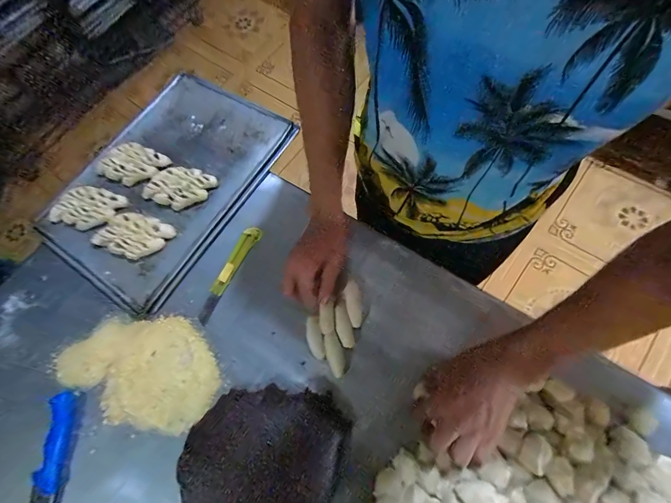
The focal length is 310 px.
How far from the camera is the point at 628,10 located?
0.180 metres

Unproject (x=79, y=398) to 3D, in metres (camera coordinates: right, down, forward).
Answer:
(-0.404, 0.232, 0.484)

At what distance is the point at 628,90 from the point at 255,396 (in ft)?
1.756

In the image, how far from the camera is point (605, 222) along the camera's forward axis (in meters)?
1.259

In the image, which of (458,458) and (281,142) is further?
(281,142)

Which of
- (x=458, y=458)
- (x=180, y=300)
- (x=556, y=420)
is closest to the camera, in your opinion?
(x=458, y=458)

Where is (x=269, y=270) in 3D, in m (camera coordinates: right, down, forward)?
(-0.118, 0.033, 0.548)

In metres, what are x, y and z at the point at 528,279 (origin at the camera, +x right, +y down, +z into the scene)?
(0.794, 0.116, 1.265)

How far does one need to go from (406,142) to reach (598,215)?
1.337 meters

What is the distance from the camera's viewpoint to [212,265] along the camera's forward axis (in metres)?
0.557

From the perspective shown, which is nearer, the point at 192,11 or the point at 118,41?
the point at 118,41

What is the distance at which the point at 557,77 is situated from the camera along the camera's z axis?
23.4 cm

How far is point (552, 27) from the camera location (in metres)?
0.207

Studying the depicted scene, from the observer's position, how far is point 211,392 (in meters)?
0.484

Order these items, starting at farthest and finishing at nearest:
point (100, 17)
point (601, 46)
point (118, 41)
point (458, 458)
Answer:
point (118, 41), point (100, 17), point (458, 458), point (601, 46)

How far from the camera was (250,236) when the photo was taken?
561 mm

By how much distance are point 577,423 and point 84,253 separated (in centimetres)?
80.3

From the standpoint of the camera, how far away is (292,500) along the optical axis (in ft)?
1.378

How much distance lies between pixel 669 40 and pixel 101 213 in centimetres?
75.2

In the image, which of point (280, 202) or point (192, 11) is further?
point (192, 11)

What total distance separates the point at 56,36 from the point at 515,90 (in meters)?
1.870

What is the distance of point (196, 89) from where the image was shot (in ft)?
2.214

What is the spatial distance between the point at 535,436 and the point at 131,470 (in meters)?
0.574
